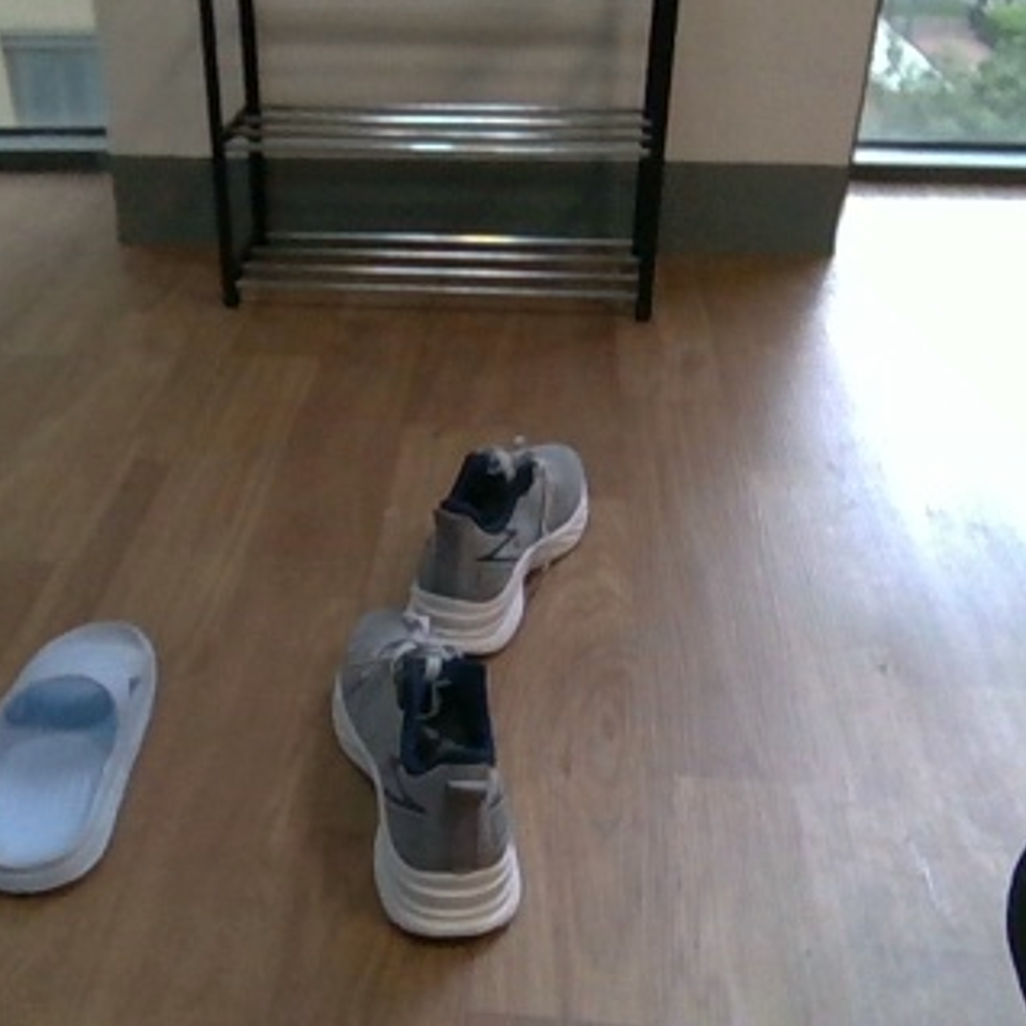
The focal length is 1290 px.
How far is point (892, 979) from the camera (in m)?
0.706
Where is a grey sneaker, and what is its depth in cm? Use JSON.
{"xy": [408, 692], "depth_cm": 75.4}
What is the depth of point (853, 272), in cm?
164.2
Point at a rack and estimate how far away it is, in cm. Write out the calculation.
Position in the image: (262, 140)
Opposite edges: (204, 53), (672, 53)
Size in the image = 672 − 204 = 468 px
Actual size ≈ 56.6 cm
Distance from the camera = focal length × actual size ÷ size in the image = 1290 × 56.6 ÷ 468 = 156.0 cm
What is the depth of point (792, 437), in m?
1.262
